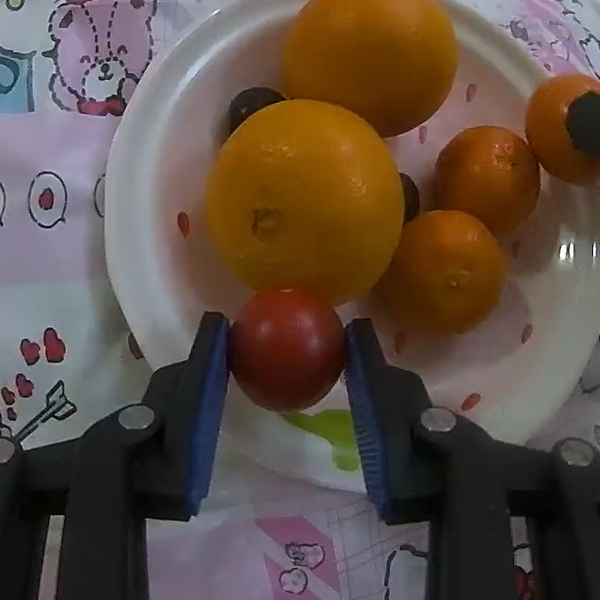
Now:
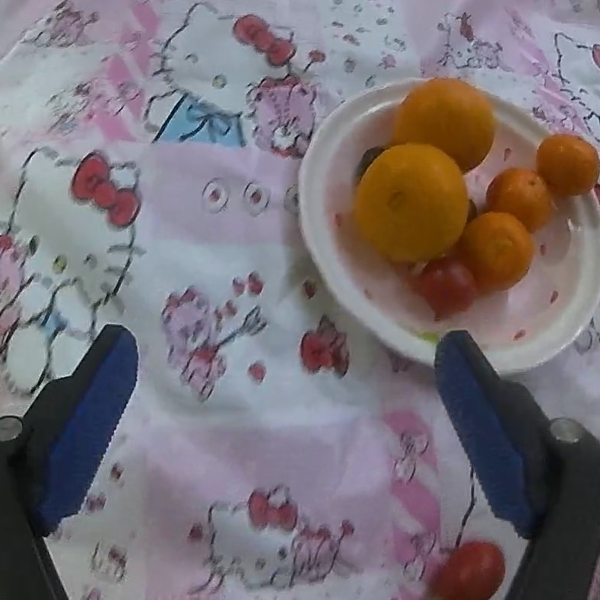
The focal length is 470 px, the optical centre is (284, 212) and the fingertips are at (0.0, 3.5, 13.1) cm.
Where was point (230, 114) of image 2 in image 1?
[19, 55]
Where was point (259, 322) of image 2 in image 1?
[67, 404]
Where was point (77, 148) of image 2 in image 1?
out of view
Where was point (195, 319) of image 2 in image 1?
out of view
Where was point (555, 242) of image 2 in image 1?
[535, 239]
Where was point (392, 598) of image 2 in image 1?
out of view
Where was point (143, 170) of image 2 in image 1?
out of view
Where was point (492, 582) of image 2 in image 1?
out of view
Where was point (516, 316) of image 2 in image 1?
[468, 369]
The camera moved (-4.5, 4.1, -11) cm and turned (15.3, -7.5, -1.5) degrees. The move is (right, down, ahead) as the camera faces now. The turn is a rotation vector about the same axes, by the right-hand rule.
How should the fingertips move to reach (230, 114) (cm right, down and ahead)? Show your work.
In image 1: (19, 55)
Lens distortion: too large to triangulate
Depth by eye ~ 28.2 cm
Right of the camera = (x - centre x) * depth / focal length = (230 - 284) * 28.2 / 470 = -3.2 cm
Down from the camera = (y - centre y) * depth / focal length = (114 - 212) * 28.2 / 470 = -5.9 cm
Offset = (right, down, depth) - fingertips = (-3.2, -5.9, 28.2) - (0.0, 3.5, 13.1) = (-3.2, -9.4, 15.1) cm
Is that point where the fingertips would close? no
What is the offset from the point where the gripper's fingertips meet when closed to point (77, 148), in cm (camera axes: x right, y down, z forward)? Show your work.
In image 1: out of view, so can't triangulate
Depth by eye ~ 24.8 cm
Right of the camera ~ -11.8 cm
Down from the camera ~ -3.6 cm
Offset = (right, down, depth) - fingertips = (-11.8, -3.6, 24.8) - (0.0, 3.5, 13.1) = (-11.8, -7.1, 11.7) cm
Is that point where the fingertips would close? no
